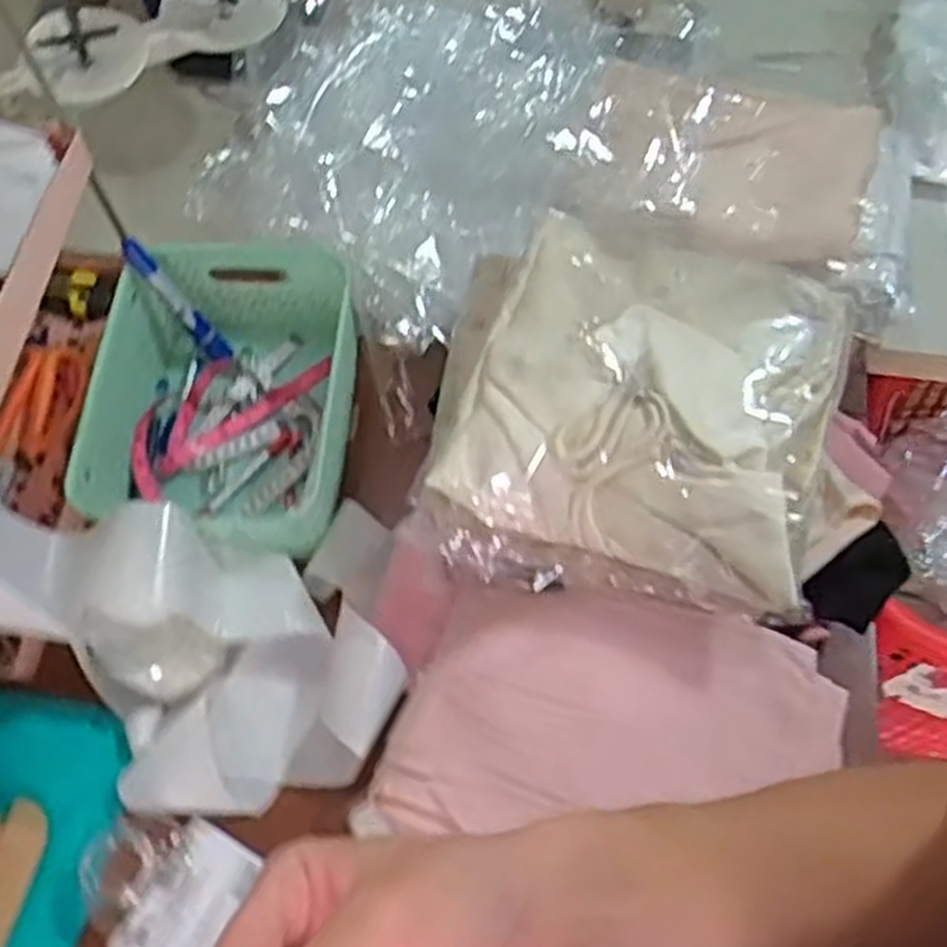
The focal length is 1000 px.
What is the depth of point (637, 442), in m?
0.633
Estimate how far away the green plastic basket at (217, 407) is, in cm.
82.9
